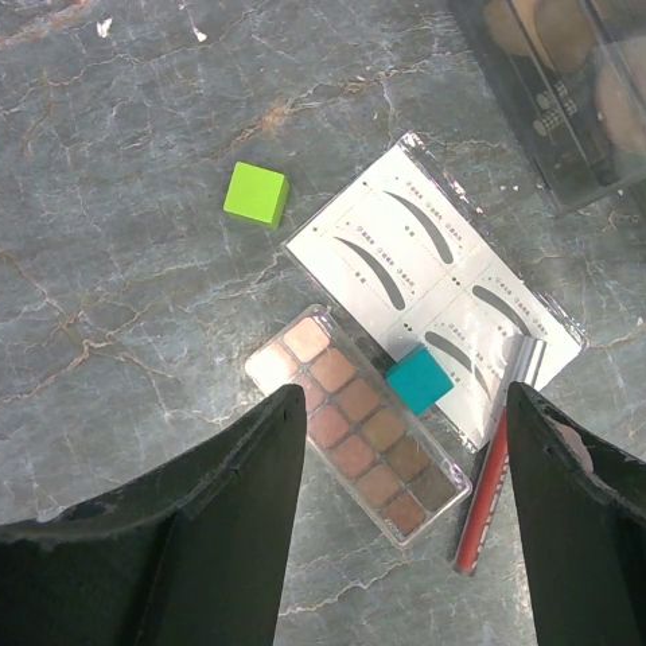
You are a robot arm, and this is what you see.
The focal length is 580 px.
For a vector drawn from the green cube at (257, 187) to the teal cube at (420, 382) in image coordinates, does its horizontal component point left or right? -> Right.
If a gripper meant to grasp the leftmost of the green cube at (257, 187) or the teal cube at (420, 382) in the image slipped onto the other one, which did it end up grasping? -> The teal cube.
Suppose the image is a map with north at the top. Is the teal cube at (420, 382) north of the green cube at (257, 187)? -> No.
